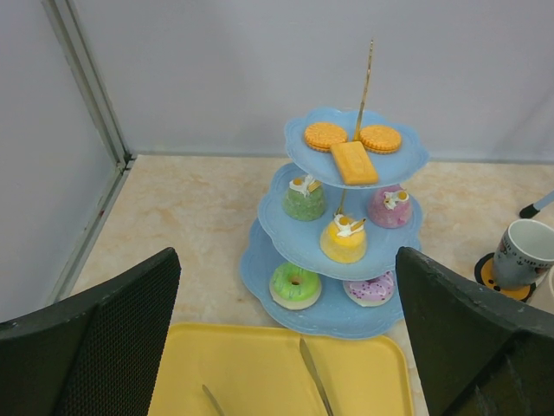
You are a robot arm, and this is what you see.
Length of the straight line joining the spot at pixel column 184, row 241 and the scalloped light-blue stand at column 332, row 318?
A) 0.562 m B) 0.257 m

B) 0.257 m

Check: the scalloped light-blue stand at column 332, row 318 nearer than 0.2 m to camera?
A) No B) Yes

A) No

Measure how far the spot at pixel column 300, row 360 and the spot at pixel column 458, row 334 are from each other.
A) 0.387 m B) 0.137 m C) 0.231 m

A) 0.387 m

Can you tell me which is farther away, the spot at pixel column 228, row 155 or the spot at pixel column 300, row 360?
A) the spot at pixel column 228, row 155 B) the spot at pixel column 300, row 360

A) the spot at pixel column 228, row 155

